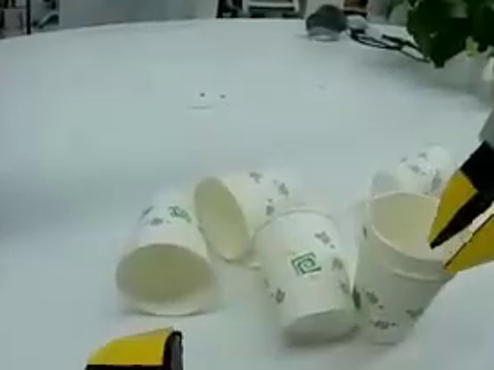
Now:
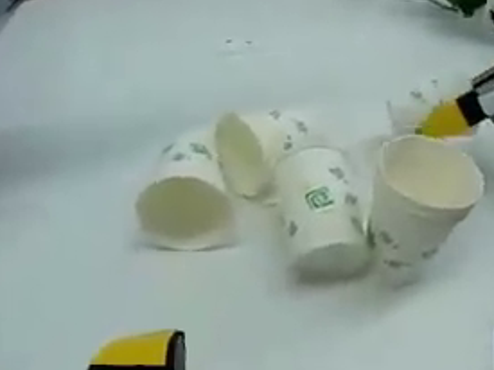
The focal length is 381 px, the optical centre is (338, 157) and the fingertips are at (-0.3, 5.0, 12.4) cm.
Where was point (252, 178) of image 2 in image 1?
[234, 242]
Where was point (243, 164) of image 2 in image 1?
[224, 228]
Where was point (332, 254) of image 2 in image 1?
[321, 320]
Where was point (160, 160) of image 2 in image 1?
[139, 224]
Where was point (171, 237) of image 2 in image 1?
[154, 302]
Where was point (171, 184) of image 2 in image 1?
[151, 250]
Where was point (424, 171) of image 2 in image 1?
[411, 231]
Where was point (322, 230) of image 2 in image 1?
[310, 297]
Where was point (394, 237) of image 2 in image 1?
[379, 297]
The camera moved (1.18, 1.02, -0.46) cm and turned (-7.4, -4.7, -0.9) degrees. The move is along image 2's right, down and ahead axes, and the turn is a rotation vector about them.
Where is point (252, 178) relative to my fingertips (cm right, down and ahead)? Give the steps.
Match in image 1: (234, 242)
Lens distortion: too large to triangulate
Estimated depth ≈ 32.1 cm
Right of the camera ≈ -7.4 cm
Down from the camera ≈ 1.9 cm
From the fingertips = (right, down, depth) − fingertips = (-7.4, 1.9, 32.1) − (-0.3, 5.0, 12.4) = (-7.1, -3.1, 19.7) cm
Is that point where the fingertips would close? no
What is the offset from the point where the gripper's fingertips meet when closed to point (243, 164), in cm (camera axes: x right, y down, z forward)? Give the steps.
Match in image 1: (224, 228)
Lens distortion: too large to triangulate
Estimated depth ≈ 32.0 cm
Right of the camera = (x − centre x) × depth ÷ focal length = (243 − 338) × 32.0 ÷ 381 = -8.0 cm
Down from the camera = (y − centre y) × depth ÷ focal length = (164 − 157) × 32.0 ÷ 381 = 0.6 cm
From the fingertips = (right, down, depth) − fingertips = (-8.0, 0.6, 32.0) − (-0.3, 5.0, 12.4) = (-7.7, -4.4, 19.6) cm
Is that point where the fingertips would close? no
